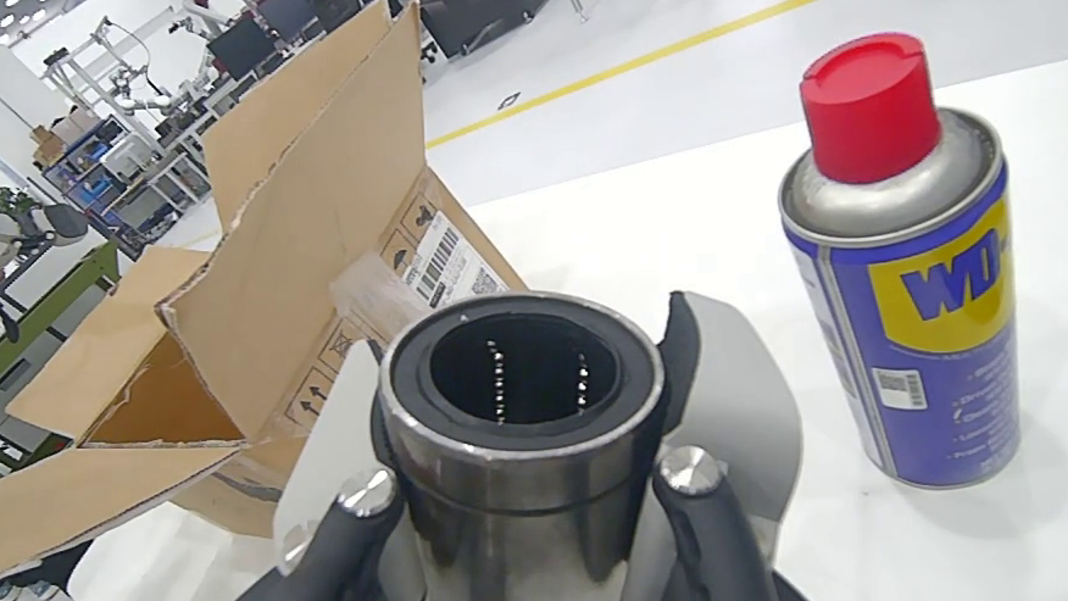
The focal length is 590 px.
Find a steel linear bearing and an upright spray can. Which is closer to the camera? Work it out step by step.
Steel linear bearing: at (518, 506), depth ~ 9.1 cm
Upright spray can: at (908, 301), depth ~ 17.7 cm
Compare the depths: 9.1 < 17.7
Closer: steel linear bearing
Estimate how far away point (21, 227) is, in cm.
61.6
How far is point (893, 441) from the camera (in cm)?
24.2
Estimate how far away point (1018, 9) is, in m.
1.399
